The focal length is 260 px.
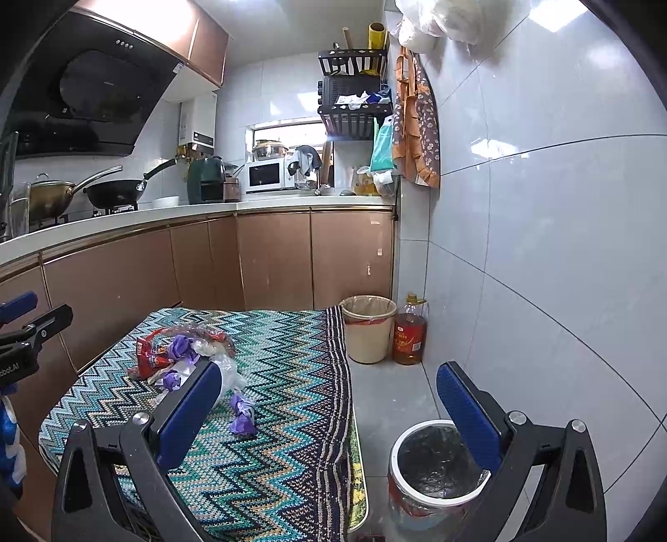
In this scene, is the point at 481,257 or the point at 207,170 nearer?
the point at 481,257

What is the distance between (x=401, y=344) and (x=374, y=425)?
457mm

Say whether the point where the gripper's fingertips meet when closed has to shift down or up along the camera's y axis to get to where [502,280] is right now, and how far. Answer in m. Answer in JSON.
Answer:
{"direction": "up", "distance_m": 0.058}

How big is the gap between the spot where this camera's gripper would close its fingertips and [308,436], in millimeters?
242

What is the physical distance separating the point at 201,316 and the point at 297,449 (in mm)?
517

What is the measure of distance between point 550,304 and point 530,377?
0.150 meters

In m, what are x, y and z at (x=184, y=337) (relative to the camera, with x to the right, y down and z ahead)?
(-0.263, 0.085, 0.405)

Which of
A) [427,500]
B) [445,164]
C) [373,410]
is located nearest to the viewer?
[427,500]

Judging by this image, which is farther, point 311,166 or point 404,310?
point 311,166

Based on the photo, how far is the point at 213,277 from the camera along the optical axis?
1.200 meters

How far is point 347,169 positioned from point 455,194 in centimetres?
118.7

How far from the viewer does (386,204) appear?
1289mm

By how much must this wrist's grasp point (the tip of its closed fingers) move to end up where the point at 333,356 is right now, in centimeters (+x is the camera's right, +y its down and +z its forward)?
(0.6, 9.5, 36.6)

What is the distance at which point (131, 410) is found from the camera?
304mm

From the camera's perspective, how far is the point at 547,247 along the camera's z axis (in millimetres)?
329

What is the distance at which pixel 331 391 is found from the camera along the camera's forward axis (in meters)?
0.397

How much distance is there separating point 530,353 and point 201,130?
2.172 m

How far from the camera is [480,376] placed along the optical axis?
0.588m

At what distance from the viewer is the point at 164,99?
3.647 feet

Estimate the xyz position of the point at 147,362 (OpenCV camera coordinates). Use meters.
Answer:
(-0.343, 0.137, 0.379)

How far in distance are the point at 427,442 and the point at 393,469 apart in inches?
6.39

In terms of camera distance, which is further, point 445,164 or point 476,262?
point 445,164

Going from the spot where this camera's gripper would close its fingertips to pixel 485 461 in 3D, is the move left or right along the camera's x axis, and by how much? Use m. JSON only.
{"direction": "right", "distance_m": 0.053}

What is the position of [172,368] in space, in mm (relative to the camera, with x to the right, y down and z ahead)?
(-285, 142, 386)

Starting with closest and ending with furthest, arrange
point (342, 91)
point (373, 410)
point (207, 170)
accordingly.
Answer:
point (373, 410), point (342, 91), point (207, 170)

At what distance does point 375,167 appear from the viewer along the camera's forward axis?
3.513 feet

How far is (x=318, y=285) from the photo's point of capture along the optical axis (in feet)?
4.879
